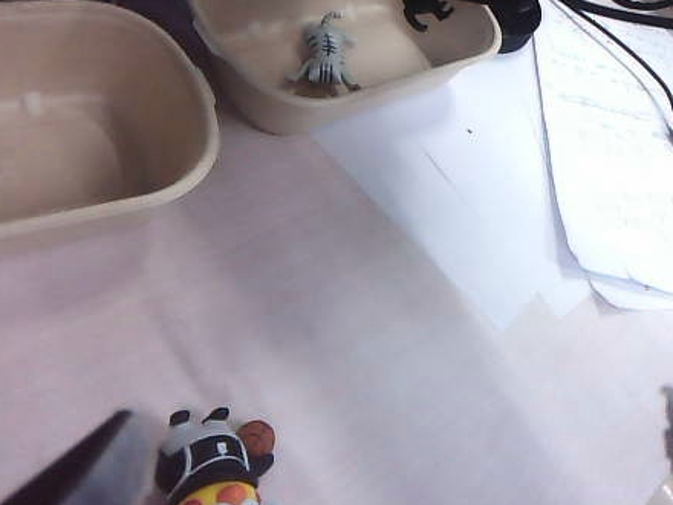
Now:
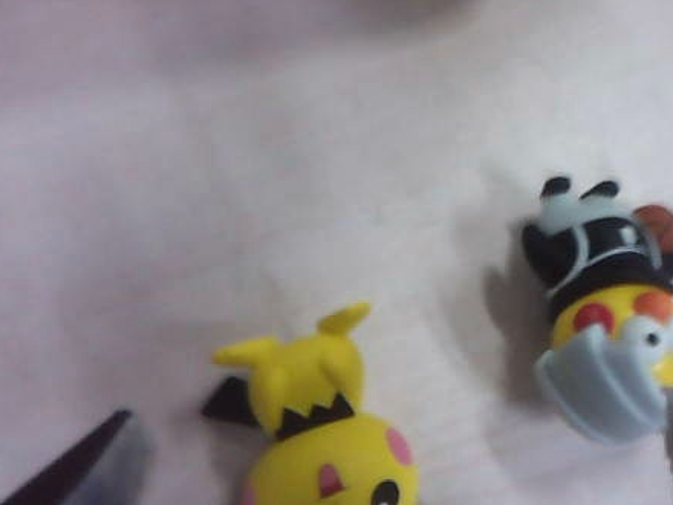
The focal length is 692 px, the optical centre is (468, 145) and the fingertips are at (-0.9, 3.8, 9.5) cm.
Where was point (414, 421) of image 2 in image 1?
out of view
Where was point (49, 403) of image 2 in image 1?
out of view
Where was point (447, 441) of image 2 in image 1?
out of view
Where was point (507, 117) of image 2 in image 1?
[151, 367]
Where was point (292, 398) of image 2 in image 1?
out of view
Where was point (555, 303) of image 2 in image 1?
[171, 503]
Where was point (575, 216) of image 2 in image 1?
[192, 438]
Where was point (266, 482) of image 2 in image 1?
out of view
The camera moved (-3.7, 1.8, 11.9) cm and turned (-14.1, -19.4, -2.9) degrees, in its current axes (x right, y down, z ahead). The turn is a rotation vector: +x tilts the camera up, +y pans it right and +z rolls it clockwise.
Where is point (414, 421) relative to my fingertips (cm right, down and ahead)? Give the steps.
Match in image 1: out of view, so can't triangulate
Depth by eye ≈ 16.1 cm
Right of the camera = (x − centre x) × depth / focal length = (414 − 468) × 16.1 / 692 = -1.3 cm
Down from the camera = (y − centre y) × depth / focal length = (421 − 145) × 16.1 / 692 = 6.4 cm
Offset = (right, down, depth) − fingertips = (-1.3, 6.4, 16.1) − (-0.9, 3.8, 9.5) = (-0.4, 2.6, 6.6) cm
Between the fingers? no
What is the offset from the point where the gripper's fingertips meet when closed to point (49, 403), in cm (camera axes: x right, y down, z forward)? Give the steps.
Match in image 1: out of view, so can't triangulate
Depth by eye ≈ 14.8 cm
Right of the camera = (x − centre x) × depth / focal length = (49 − 468) × 14.8 / 692 = -9.0 cm
Down from the camera = (y − centre y) × depth / focal length = (403 − 145) × 14.8 / 692 = 5.5 cm
Offset = (right, down, depth) − fingertips = (-9.0, 5.5, 14.8) − (-0.9, 3.8, 9.5) = (-8.1, 1.7, 5.3) cm
Between the fingers? no
